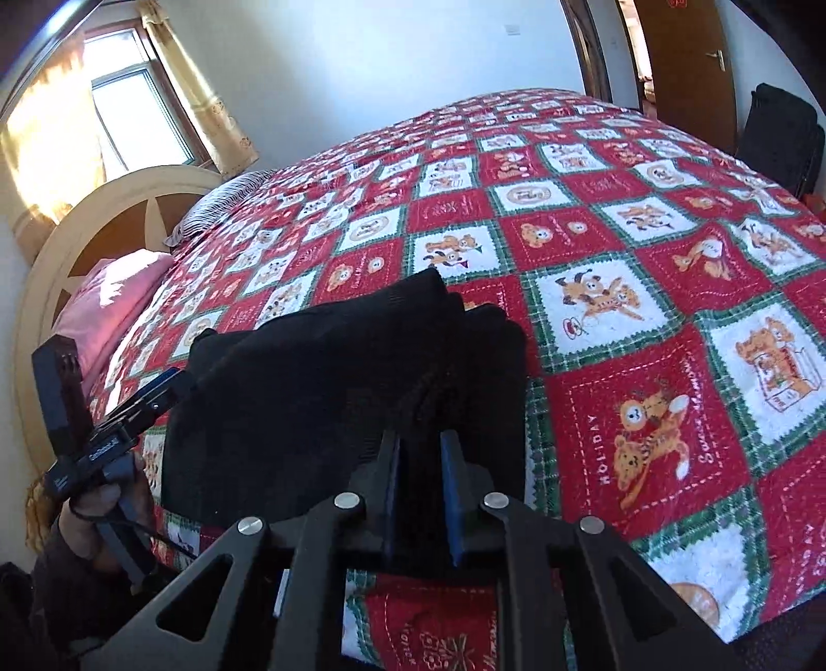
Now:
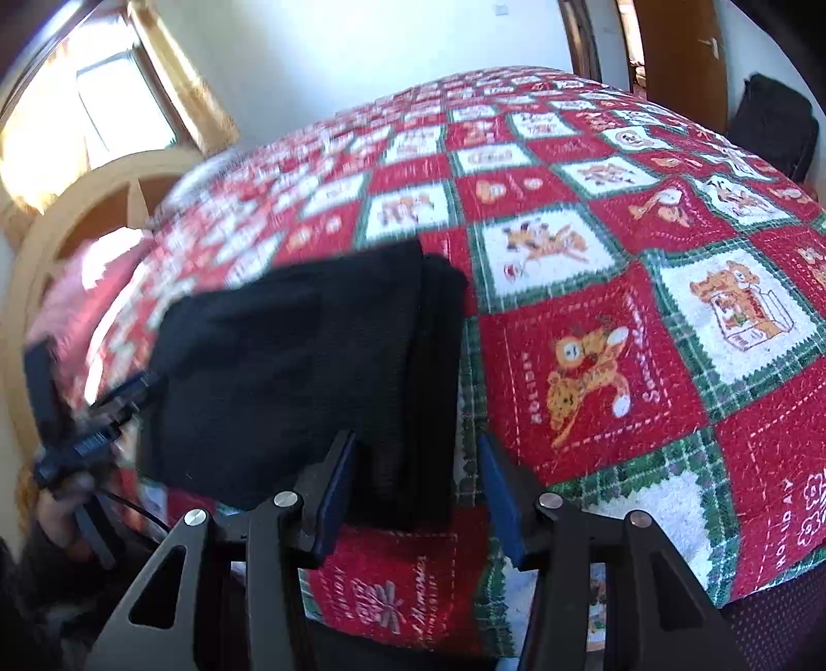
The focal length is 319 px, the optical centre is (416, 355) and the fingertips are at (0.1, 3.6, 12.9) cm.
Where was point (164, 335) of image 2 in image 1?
[191, 366]
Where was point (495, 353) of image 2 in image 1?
[562, 414]
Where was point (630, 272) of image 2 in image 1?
[685, 335]
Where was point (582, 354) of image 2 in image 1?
[644, 417]
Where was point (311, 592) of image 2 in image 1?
[371, 642]
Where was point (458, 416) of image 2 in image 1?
[527, 474]
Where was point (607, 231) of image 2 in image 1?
[657, 285]
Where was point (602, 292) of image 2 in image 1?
[659, 354]
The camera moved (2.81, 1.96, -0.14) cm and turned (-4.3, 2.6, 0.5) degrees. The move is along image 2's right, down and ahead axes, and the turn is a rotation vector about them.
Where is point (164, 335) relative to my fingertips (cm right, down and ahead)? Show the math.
Match in image 1: (191, 366)
Lens distortion: too large to triangulate
Depth by eye ≈ 21.9 cm
Right of the camera ≈ -22.5 cm
Down from the camera ≈ -1.8 cm
From the fingertips = (right, down, depth) - fingertips = (-22.5, -1.8, 21.9) - (0.1, 3.6, 12.9) = (-22.6, -5.4, 9.0) cm
Between the fingers? no
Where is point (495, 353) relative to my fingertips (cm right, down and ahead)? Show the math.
Match in image 1: (562, 414)
Lens distortion: too large to triangulate
Depth by eye ≈ 14.8 cm
Right of the camera = (x - centre x) · depth / focal length = (495 - 416) · 14.8 / 319 = 3.7 cm
Down from the camera = (y - centre y) · depth / focal length = (353 - 355) · 14.8 / 319 = -0.1 cm
From the fingertips = (right, down, depth) - fingertips = (3.7, -0.1, 14.8) - (0.1, 3.6, 12.9) = (3.6, -3.7, 1.9) cm
Between the fingers? no
